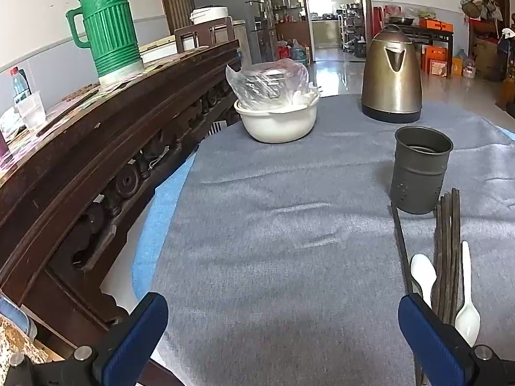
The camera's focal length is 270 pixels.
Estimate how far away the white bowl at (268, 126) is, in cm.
56.2
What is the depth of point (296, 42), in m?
3.773
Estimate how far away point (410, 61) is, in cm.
49.3
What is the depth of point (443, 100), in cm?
236.8
